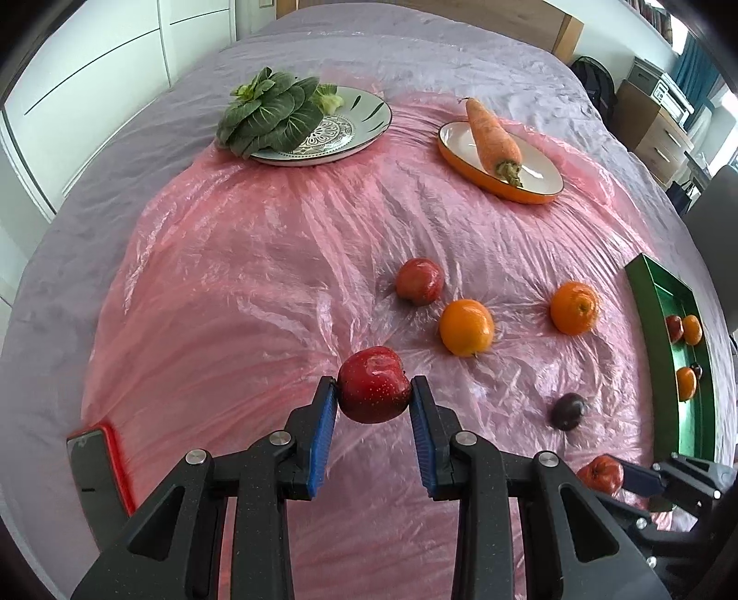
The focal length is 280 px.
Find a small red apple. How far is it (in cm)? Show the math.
Pixel: (372, 382)
Opposite edges: (357, 352), (385, 421)
Apparent size = sqrt((385 - 357)**2 + (421 - 352)**2) = 74 px
Real size ~ 3.1 cm
Depth = focal length * real size / apparent size = 280 * 3.1 / 74 = 11.7 cm
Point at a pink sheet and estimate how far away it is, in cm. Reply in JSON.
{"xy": [254, 276], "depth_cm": 17.6}
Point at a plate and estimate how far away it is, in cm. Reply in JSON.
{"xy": [362, 119], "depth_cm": 31.0}
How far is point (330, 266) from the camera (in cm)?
19.0
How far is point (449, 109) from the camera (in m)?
0.330
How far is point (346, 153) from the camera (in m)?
0.252
